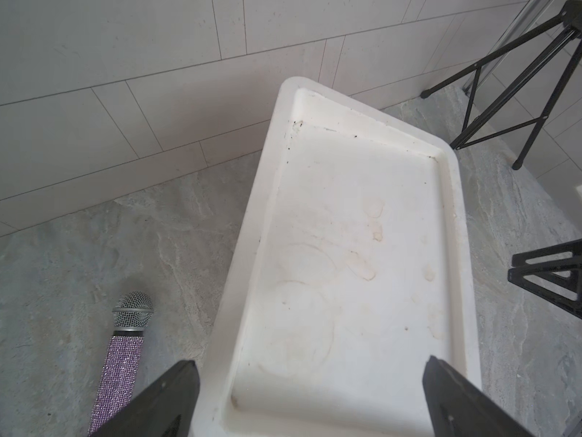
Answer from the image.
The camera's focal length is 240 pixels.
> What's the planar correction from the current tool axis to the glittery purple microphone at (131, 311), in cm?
left 24.8, then down 15.8
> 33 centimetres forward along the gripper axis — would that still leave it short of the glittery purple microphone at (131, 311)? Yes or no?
No.
